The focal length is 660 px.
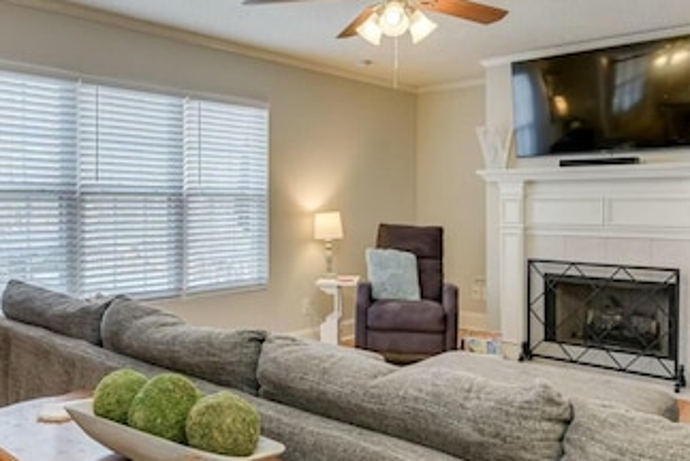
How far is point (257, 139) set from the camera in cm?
523

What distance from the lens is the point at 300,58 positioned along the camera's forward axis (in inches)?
214

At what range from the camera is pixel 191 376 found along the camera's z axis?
6.47 ft

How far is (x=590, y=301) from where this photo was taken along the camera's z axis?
5.44m

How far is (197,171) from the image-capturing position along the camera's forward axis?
4.79m

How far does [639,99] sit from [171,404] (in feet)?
14.7

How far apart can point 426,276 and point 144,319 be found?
11.2 ft

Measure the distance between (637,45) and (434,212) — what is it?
256cm

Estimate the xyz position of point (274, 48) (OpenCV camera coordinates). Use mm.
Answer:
(-564, -1431, 5095)

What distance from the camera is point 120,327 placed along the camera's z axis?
87.7 inches

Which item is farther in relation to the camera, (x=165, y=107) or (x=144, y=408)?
(x=165, y=107)

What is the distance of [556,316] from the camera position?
18.4 feet

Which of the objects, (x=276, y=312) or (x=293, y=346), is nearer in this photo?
(x=293, y=346)

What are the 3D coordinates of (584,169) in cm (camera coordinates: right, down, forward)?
(178, -47, 517)

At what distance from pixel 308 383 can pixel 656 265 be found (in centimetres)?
406

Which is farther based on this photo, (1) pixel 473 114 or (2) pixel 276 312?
(1) pixel 473 114

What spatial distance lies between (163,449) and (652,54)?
462cm

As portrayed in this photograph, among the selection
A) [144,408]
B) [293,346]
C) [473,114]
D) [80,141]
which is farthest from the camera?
[473,114]

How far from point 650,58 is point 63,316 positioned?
14.0ft

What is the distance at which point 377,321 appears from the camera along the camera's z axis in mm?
4903

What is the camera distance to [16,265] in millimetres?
3782

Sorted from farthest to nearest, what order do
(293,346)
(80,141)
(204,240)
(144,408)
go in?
(204,240) → (80,141) → (293,346) → (144,408)

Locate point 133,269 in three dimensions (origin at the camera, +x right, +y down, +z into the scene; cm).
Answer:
(-144, 27, 440)
